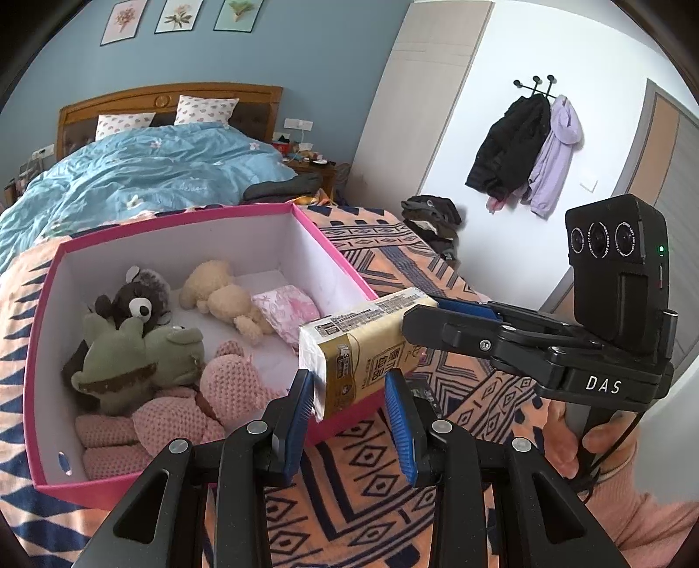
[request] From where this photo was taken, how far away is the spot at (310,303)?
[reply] about 11.8 inches
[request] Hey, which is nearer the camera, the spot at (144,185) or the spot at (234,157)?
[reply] the spot at (144,185)
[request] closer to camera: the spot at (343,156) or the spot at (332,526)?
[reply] the spot at (332,526)
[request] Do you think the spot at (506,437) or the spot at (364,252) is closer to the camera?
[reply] the spot at (506,437)
